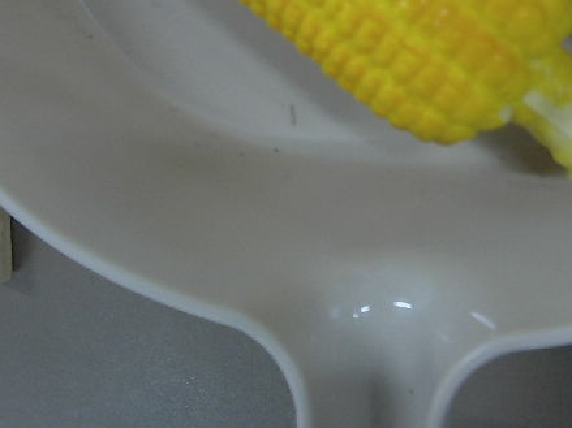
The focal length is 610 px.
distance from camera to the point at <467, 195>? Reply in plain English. The camera sees the point at <467, 195> at a depth of 5.8 in.
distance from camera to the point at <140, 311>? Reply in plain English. The camera sees the point at <140, 311> at a depth of 9.4 in.
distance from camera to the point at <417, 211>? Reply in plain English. The camera sees the point at <417, 211> at a depth of 5.9 in.
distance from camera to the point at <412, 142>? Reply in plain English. The camera sees the point at <412, 142> at a depth of 6.4 in.
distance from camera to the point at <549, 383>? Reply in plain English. The camera sees the point at <549, 383> at a depth of 6.9 in.
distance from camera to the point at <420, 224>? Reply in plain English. The camera sees the point at <420, 224> at a depth of 5.8 in.
